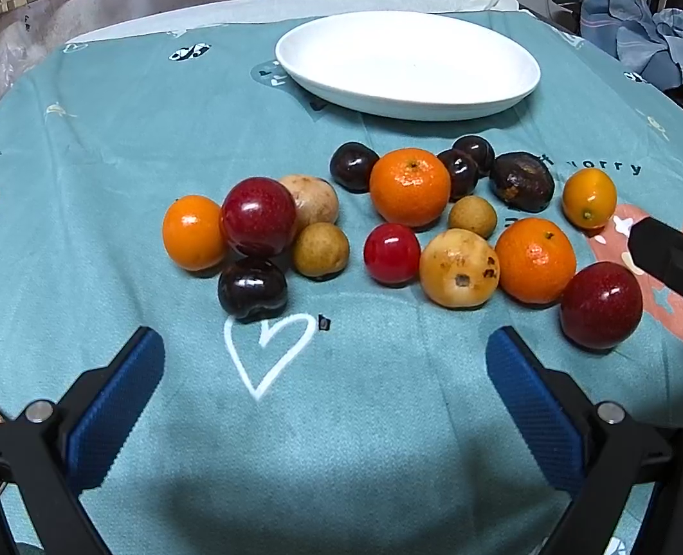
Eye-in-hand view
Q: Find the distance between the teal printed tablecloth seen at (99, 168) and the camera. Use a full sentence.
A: Looking through the camera, the teal printed tablecloth seen at (99, 168) is about 25.2 cm away.
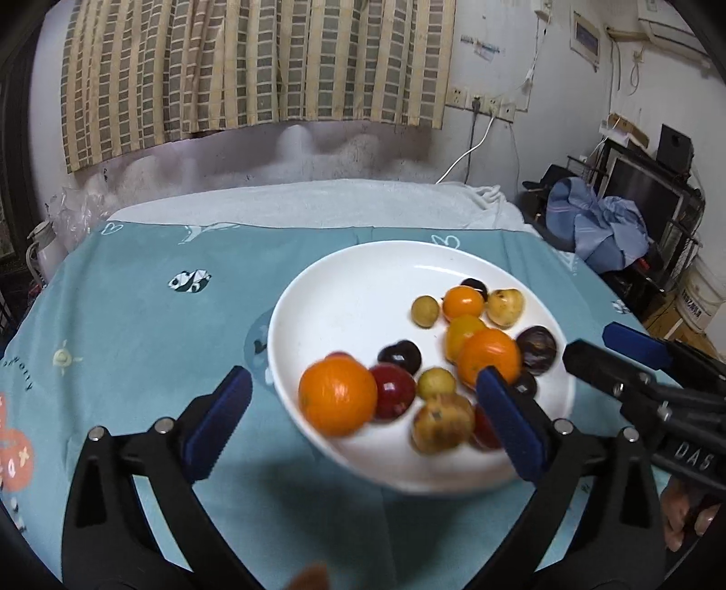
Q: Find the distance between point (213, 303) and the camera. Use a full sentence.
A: Looking through the camera, point (213, 303) is about 24.8 cm away.
